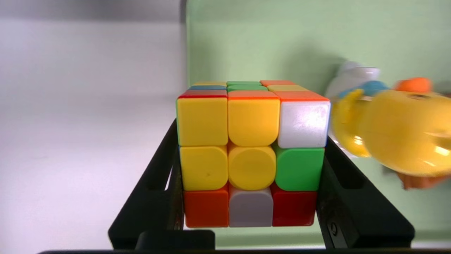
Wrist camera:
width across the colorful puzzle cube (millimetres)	21
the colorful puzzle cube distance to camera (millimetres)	100
